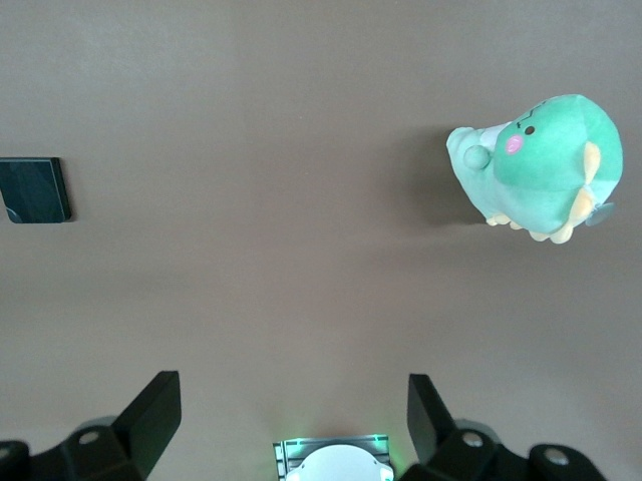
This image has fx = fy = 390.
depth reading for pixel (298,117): 18.9 inches.
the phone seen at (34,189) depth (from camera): 19.2 inches.
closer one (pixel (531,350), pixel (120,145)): Pixel (120,145).
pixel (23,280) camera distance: 21.6 inches.
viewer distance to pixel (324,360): 23.8 inches.
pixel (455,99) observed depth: 18.7 inches.
